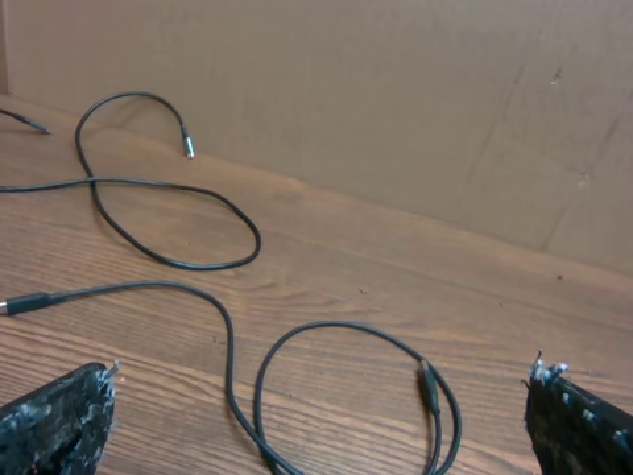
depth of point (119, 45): 58 cm
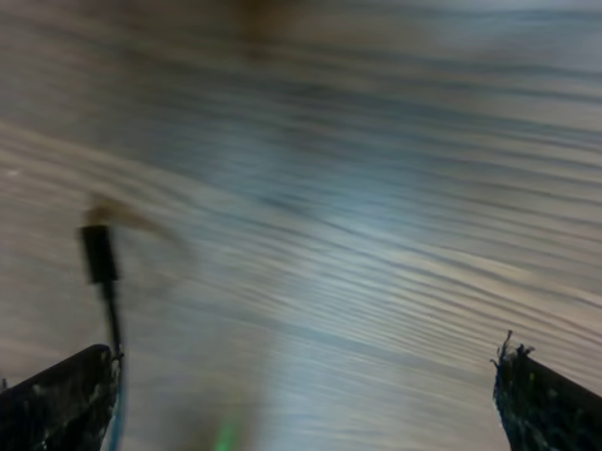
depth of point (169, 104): 13 cm
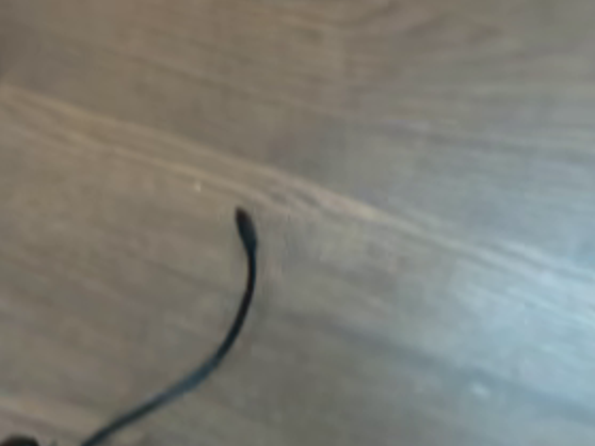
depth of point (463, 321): 37 cm
